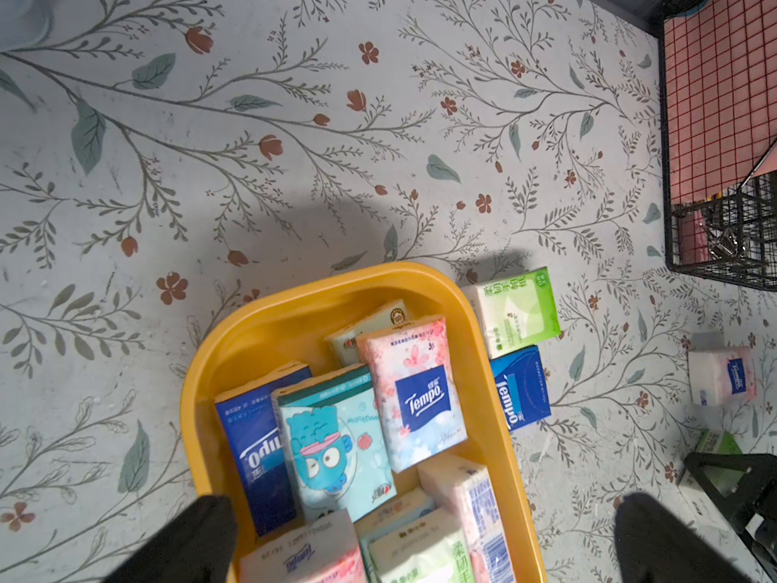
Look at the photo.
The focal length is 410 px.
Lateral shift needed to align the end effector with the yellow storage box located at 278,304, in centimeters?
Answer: left: 7 centimeters
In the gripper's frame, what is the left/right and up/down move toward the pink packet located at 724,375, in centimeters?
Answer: right: 31 centimeters and down: 17 centimeters
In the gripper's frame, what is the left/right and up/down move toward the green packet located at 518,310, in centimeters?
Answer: right: 8 centimeters and down: 7 centimeters
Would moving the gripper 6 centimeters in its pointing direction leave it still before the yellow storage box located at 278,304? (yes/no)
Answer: yes
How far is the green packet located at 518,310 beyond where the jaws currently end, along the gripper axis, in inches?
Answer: 8 inches
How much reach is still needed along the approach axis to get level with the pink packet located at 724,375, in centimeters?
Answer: 26 centimeters
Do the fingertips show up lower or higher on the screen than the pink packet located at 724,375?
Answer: lower
